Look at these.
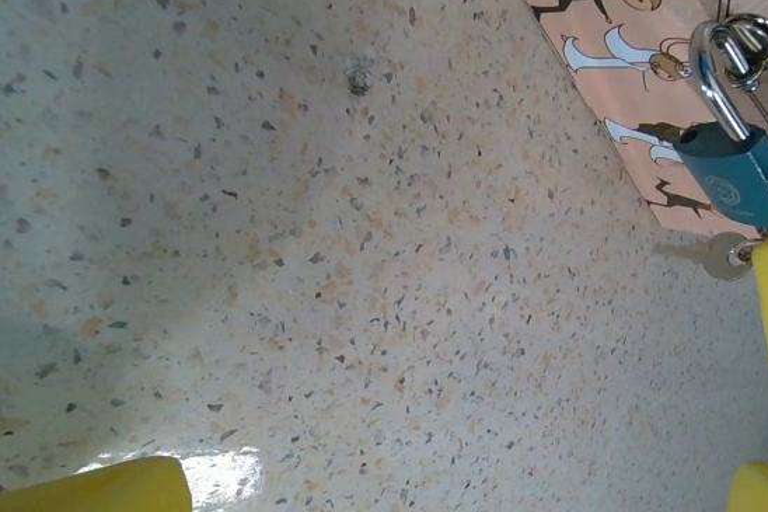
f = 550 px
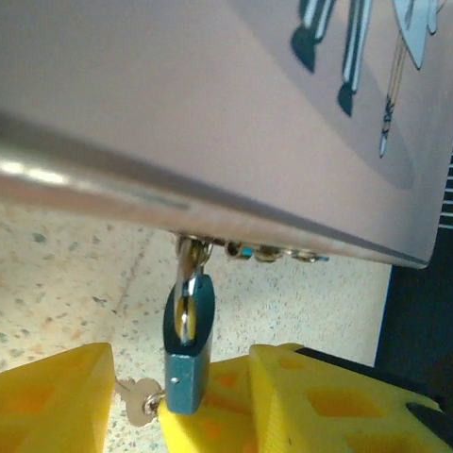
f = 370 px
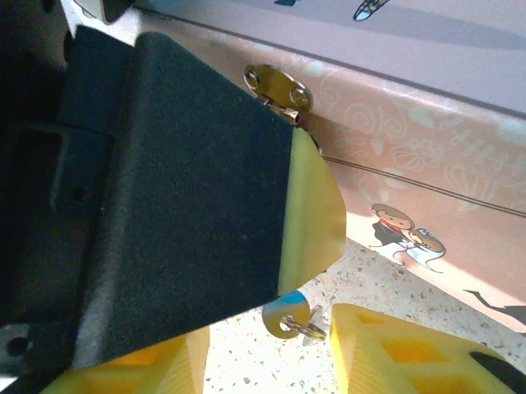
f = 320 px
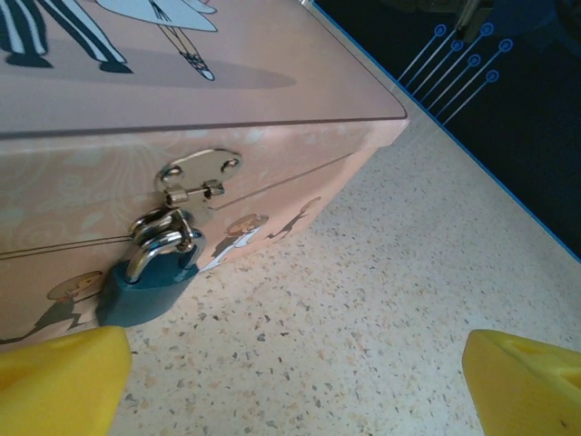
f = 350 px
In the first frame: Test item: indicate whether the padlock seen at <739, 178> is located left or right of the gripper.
right
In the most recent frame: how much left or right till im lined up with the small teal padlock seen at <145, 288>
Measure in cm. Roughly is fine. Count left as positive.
4
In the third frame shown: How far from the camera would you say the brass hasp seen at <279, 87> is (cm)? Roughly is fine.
9
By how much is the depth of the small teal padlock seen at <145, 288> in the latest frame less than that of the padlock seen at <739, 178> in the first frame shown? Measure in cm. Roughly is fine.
3
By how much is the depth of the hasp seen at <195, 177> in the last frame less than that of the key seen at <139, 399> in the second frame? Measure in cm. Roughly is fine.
3
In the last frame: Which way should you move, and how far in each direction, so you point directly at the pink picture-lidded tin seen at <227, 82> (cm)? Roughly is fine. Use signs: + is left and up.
2, 6
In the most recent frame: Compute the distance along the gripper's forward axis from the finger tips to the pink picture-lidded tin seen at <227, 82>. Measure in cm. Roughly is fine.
3
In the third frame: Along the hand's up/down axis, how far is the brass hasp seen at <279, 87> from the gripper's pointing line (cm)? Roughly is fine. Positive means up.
6
